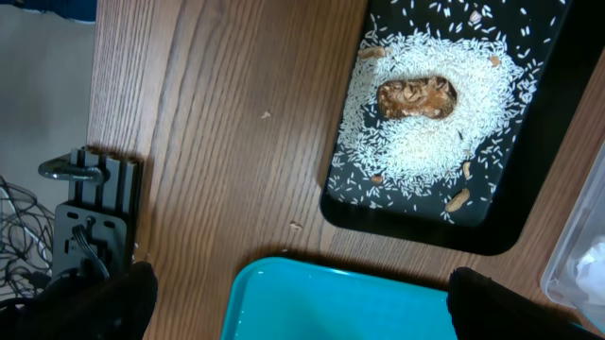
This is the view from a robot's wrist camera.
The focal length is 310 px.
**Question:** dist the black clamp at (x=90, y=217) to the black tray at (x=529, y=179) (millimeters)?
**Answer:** 419 mm.

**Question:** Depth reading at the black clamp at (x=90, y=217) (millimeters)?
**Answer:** 293 mm.

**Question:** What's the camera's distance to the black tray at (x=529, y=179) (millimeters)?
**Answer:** 285 mm.

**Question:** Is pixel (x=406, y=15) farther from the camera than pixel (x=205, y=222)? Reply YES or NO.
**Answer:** NO.

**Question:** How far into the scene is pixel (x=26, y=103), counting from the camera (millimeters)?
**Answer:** 1008 mm.

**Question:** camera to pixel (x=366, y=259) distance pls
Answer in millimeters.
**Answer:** 328 mm.

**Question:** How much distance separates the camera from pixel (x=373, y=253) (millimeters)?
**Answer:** 326 mm.

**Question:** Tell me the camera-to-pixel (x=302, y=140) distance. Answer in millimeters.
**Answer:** 294 mm.

